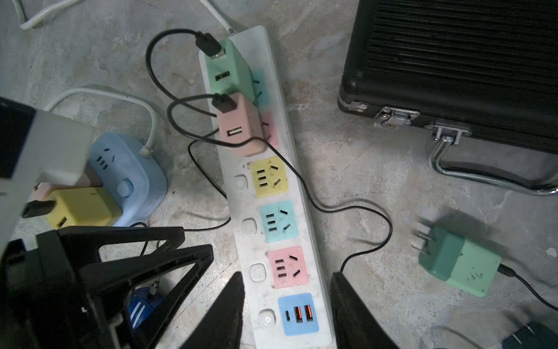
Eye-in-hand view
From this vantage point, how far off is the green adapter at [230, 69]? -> From the lens, the green adapter at [230, 69] is about 15.4 centimetres away.
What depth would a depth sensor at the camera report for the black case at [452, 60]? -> The black case at [452, 60] is at a depth of 14.2 centimetres.
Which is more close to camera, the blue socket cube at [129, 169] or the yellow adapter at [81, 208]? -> Checking the blue socket cube at [129, 169] against the yellow adapter at [81, 208], the one with less depth is the yellow adapter.
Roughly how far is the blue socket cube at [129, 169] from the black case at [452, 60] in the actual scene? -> The straight-line distance between the blue socket cube at [129, 169] and the black case at [452, 60] is 31.6 centimetres.
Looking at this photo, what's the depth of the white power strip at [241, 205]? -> The white power strip at [241, 205] appears at a camera distance of 19.7 centimetres.
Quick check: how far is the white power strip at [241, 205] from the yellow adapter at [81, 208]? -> Measured in 3D, the distance from the white power strip at [241, 205] to the yellow adapter at [81, 208] is 15.5 centimetres.
